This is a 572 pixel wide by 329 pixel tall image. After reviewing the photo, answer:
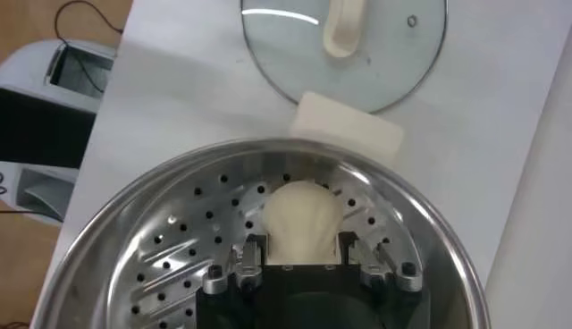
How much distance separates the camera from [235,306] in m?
0.14

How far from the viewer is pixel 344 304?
0.430ft

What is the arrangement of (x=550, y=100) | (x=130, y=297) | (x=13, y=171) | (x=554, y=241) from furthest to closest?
(x=13, y=171) → (x=550, y=100) → (x=554, y=241) → (x=130, y=297)

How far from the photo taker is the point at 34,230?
1.11 metres

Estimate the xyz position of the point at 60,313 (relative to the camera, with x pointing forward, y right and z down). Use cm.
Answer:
(19.7, -15.4, 9.7)

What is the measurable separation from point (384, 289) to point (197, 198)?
178 millimetres

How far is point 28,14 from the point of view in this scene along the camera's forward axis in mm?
1080

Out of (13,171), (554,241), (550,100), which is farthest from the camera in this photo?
(13,171)

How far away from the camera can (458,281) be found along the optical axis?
23.7 centimetres

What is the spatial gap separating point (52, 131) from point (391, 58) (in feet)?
2.68

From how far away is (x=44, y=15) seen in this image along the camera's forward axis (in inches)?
42.58

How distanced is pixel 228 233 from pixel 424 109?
0.32 metres

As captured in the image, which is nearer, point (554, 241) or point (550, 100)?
point (554, 241)

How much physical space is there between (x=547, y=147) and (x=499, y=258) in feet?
0.56

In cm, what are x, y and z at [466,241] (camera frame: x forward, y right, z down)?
(41.9, 25.5, 10.3)

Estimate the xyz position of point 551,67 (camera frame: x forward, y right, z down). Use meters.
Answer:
(0.420, 0.379, -0.147)

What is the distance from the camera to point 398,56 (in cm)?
40.3

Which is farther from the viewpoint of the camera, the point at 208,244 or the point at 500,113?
the point at 500,113

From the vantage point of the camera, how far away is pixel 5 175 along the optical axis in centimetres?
86.3

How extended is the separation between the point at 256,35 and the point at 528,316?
1.781ft

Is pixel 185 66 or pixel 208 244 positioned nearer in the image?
pixel 208 244

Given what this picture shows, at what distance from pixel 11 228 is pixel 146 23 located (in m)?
1.20

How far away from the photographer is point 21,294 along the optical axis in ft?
3.66
